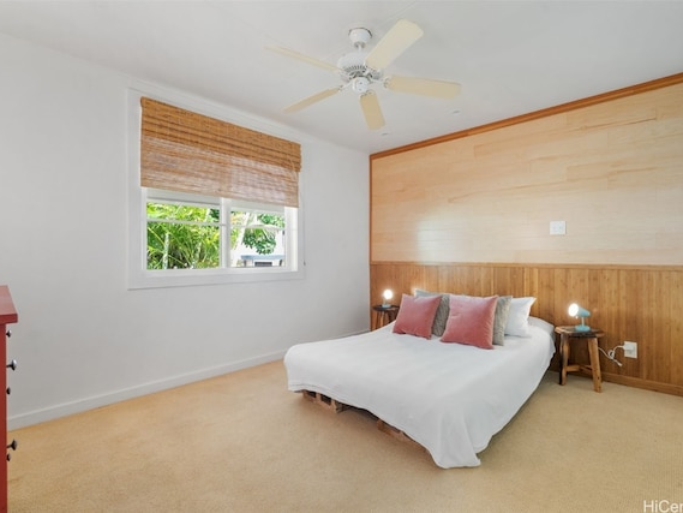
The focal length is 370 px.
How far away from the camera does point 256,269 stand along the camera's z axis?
13.0 feet

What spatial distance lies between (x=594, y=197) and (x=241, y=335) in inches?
143

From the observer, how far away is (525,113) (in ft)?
11.8

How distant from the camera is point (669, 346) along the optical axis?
2.88 metres

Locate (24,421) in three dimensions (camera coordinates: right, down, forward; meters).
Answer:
(-2.13, 1.11, 2.57)

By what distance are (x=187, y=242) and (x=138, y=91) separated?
131cm

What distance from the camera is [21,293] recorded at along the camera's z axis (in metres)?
2.58

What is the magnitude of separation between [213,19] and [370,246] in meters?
3.40

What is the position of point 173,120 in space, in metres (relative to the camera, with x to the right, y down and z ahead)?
(-1.45, -1.18, 3.25)

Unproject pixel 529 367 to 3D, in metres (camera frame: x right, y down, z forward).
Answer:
(1.40, 0.82, 2.66)

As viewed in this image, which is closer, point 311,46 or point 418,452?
point 418,452

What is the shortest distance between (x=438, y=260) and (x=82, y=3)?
12.5 ft

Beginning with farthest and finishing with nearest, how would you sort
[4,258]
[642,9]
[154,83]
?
1. [154,83]
2. [4,258]
3. [642,9]

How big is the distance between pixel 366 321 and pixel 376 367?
2606 mm

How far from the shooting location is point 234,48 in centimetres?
256

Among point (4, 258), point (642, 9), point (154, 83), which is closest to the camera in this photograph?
point (642, 9)

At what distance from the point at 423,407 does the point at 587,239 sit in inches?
96.2

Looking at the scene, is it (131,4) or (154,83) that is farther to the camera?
(154,83)

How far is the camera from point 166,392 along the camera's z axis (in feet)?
10.5

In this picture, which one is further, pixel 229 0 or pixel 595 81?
pixel 595 81

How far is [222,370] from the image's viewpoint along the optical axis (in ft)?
11.9

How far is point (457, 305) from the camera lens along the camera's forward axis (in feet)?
10.8

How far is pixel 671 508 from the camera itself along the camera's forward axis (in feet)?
5.23
